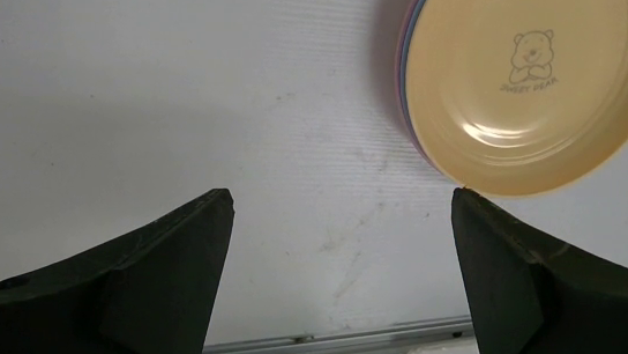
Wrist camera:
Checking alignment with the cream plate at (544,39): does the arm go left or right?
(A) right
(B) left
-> A
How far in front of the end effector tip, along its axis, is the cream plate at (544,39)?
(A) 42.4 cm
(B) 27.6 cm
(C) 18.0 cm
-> C
